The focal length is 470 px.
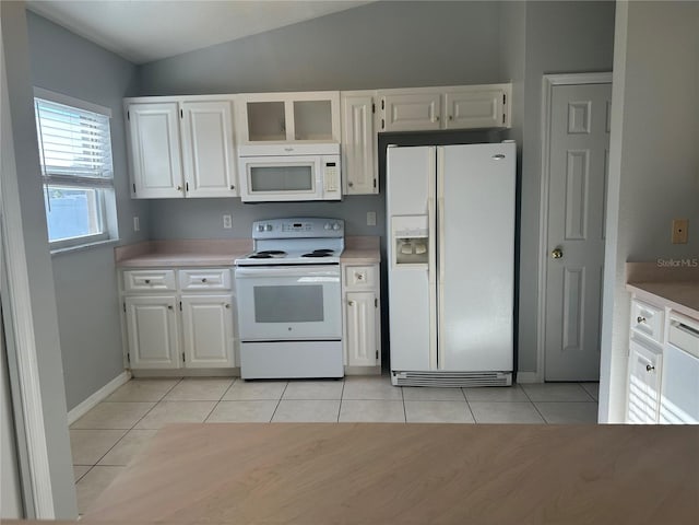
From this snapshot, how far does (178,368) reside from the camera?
354 cm

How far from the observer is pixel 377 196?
3857mm

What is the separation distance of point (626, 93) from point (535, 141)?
1.00 m

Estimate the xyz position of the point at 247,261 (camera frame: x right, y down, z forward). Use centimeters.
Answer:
(-73, 0, 335)

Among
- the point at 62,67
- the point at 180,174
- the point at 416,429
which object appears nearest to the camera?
the point at 416,429

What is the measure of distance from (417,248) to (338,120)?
1.13 m

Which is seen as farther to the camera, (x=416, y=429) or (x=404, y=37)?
(x=404, y=37)

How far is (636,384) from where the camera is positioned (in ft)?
7.04

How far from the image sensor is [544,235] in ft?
10.5

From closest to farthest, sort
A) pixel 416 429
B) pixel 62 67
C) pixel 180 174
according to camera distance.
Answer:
1. pixel 416 429
2. pixel 62 67
3. pixel 180 174

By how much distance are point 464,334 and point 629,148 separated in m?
1.56

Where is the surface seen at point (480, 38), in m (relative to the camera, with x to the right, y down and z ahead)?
(1.02, -1.75, 3.65)

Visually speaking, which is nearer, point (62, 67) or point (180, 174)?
point (62, 67)

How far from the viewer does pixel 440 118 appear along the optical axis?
339cm

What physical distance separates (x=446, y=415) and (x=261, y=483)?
2394 millimetres

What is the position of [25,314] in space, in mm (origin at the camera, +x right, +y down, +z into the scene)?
(-1023, 164, 1476)

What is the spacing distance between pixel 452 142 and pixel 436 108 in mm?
466

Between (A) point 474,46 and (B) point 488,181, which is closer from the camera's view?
(B) point 488,181

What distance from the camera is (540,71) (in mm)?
3078

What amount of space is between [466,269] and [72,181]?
2.62m

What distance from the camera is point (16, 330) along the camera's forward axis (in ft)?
4.76

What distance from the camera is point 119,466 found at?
243cm

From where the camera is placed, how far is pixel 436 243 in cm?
315
